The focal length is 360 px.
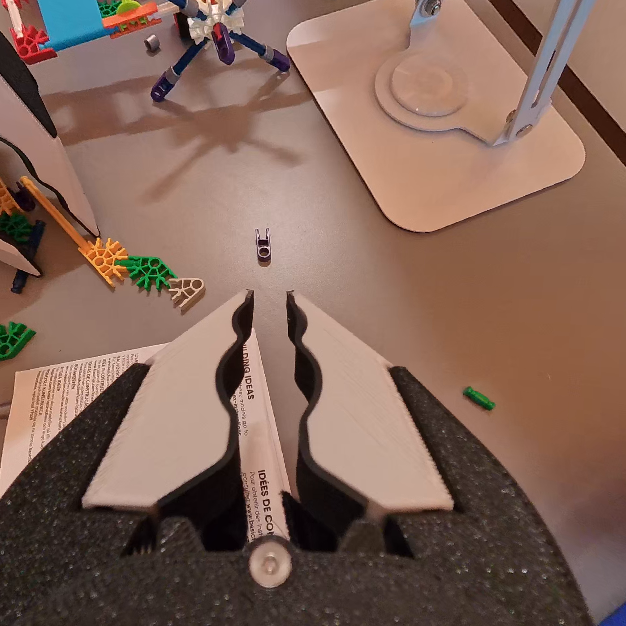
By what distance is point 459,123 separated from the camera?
29.9 cm

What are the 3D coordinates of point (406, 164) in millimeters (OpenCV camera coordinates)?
(68, -110, 288)

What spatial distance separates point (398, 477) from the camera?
6.8cm

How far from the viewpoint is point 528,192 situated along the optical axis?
0.945 ft

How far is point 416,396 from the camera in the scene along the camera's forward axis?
3.47 inches

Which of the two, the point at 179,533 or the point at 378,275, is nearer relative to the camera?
the point at 179,533

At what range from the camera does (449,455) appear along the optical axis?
74mm

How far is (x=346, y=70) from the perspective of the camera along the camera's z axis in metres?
0.316

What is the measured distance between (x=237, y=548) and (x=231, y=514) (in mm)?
16

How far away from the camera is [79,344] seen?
0.715 ft

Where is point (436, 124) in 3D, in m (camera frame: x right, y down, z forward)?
(0.092, -0.142, 0.297)

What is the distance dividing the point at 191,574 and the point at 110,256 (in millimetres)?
241

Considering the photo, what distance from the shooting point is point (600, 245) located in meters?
0.280

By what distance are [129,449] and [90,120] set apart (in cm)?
31.5

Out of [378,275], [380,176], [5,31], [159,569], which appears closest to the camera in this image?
[159,569]

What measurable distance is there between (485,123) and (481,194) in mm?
63

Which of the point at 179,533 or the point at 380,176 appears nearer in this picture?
the point at 179,533

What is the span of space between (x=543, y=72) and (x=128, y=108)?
288mm

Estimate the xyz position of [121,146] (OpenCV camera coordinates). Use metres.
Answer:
(-0.151, -0.130, 0.275)

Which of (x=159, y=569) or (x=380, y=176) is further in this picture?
(x=380, y=176)

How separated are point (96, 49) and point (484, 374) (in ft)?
1.326

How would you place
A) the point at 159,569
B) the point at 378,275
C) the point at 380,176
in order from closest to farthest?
1. the point at 159,569
2. the point at 378,275
3. the point at 380,176

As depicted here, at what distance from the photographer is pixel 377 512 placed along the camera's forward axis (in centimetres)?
6.3
